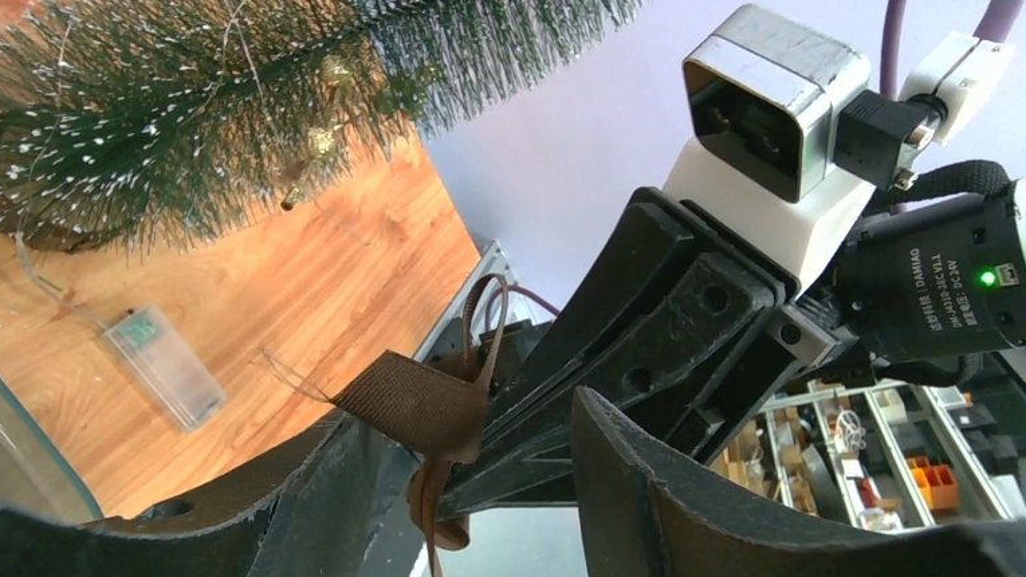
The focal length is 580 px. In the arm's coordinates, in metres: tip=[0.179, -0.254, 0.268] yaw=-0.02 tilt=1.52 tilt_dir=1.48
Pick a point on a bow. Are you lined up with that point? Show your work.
Bow: at (425, 400)
Where the gripper would land, going straight down: (12, 533)
Offset right in the picture ≈ -0.007 m, ignoring height (the point only appears right of the landing spot because of the viewpoint)
Offset up in the picture ≈ -0.002 m
Picture right, in the arm's axes = (cos(yaw), sin(yaw)) = (cos(-0.02), sin(-0.02)) = (1.000, -0.020)
Picture up, in the arm's axes = (-sin(yaw), cos(yaw)) = (0.020, 1.000)
Move = offset right × picture right + offset up × picture up = -0.007 × (1.000, -0.020) + (-0.002) × (0.020, 1.000) = (-0.007, -0.002) m
New position = tip + move = (0.179, -0.254) + (-0.007, -0.002) = (0.172, -0.256) m
Distance to move = √((-0.007)² + (-0.002)²) = 0.007 m
Lined up (within 0.02 m)? 0.007 < 0.02, so yes
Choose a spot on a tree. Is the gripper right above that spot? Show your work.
Tree: at (169, 121)
Where the gripper would land, going straight down: (12, 533)
Offset right in the picture ≈ -0.060 m, ignoring height (the point only appears right of the landing spot because of the viewpoint)
Offset up in the picture ≈ 0.125 m
Picture right, in the arm's axes = (cos(yaw), sin(yaw)) = (cos(-0.02), sin(-0.02)) = (1.000, -0.020)
Picture up, in the arm's axes = (-sin(yaw), cos(yaw)) = (0.020, 1.000)
Move = offset right × picture right + offset up × picture up = -0.060 × (1.000, -0.020) + 0.125 × (0.020, 1.000) = (-0.057, 0.126) m
New position = tip + move = (0.179, -0.254) + (-0.057, 0.126) = (0.122, -0.128) m
Distance to move = √((-0.057)² + 0.126²) = 0.138 m
Lined up (within 0.02 m)? 0.138 ≥ 0.02, so no
